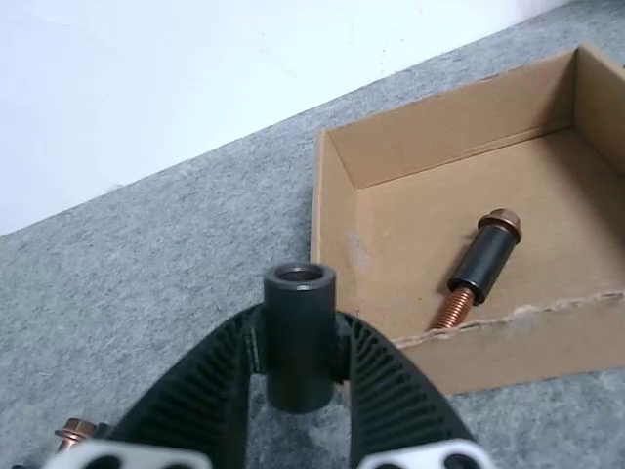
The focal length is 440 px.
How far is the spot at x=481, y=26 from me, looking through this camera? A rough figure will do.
Around 38 cm.

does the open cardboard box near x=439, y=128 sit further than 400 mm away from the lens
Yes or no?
No.

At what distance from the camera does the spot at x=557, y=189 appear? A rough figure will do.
Around 23 cm.

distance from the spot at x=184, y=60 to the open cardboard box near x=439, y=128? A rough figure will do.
Around 23 cm.

